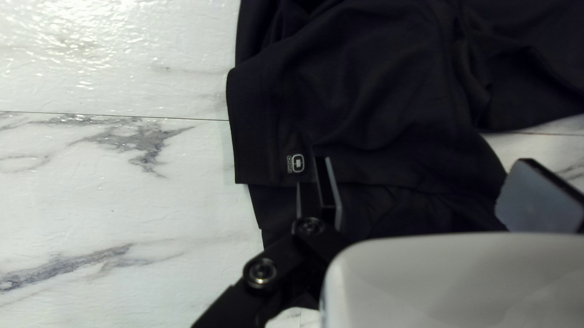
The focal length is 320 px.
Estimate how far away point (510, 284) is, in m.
0.066
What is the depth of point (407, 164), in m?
0.288
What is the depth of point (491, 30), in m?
0.271
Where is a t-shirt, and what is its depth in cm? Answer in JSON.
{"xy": [377, 91], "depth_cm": 24.8}
